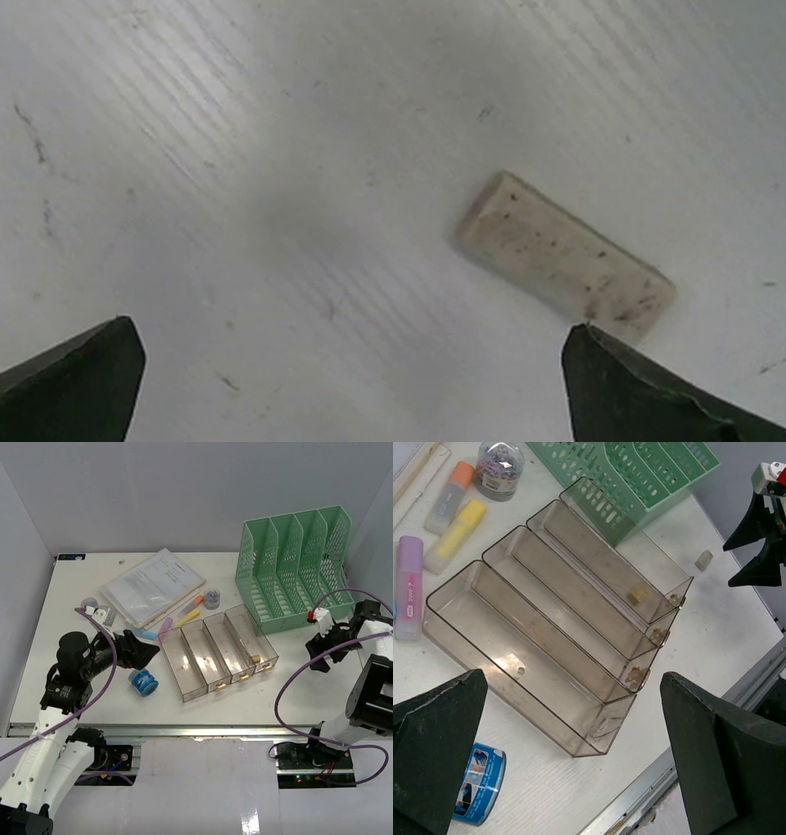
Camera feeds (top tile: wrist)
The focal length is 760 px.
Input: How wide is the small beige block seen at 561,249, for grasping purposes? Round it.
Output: About 2 centimeters.
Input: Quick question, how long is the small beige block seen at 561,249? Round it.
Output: Around 6 centimeters, longest side.
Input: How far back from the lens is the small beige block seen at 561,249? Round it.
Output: 19 centimeters from the camera.
